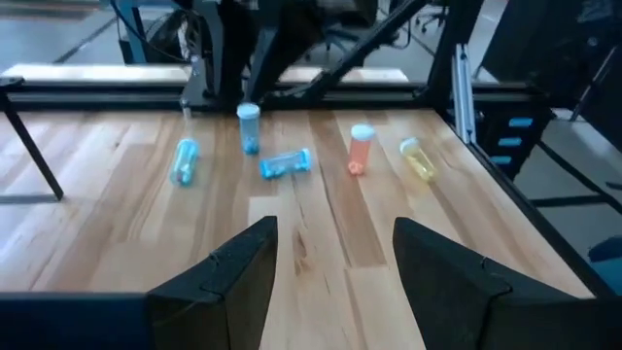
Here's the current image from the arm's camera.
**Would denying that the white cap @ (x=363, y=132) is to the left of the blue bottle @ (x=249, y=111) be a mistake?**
No.

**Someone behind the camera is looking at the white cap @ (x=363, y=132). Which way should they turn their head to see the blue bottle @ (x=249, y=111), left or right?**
Left.

